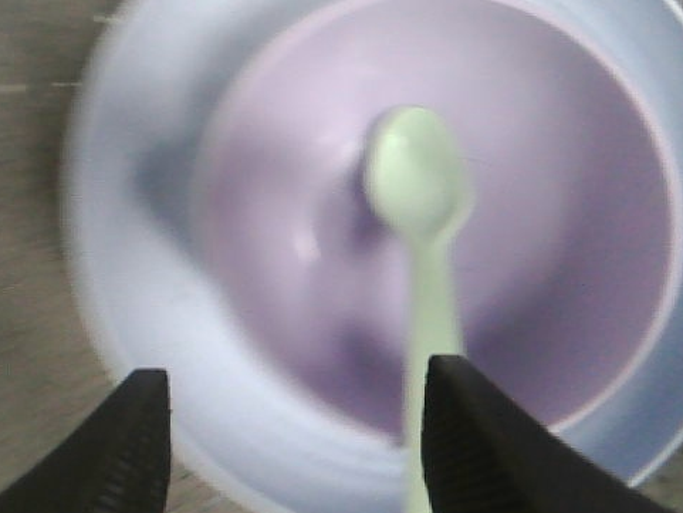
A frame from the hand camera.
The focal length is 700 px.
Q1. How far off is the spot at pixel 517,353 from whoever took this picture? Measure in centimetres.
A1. 23.0 centimetres

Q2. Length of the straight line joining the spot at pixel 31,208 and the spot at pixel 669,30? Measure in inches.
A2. 9.0 inches

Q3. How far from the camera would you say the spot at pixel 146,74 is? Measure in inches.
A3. 9.2 inches

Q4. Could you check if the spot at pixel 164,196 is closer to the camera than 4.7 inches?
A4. no

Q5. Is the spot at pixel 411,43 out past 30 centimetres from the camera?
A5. no

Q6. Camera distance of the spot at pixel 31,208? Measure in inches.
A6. 9.8 inches

